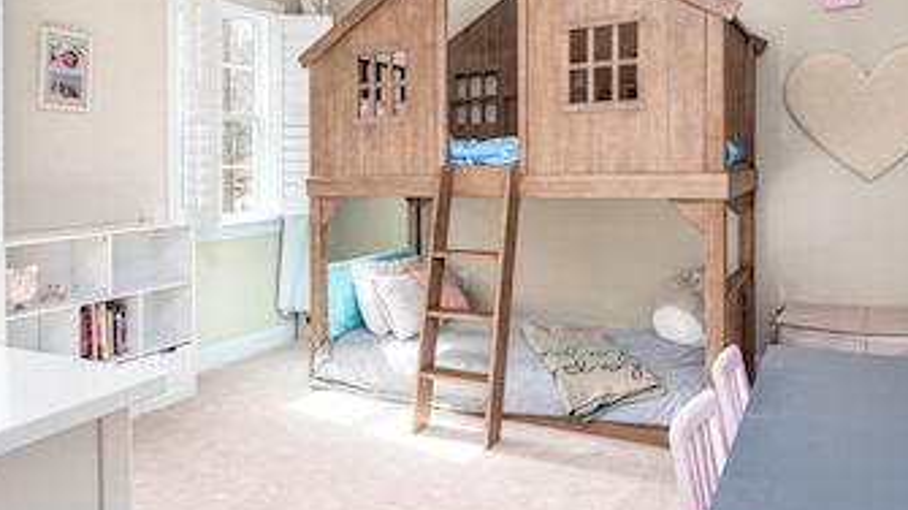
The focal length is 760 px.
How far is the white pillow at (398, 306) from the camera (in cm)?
402.7
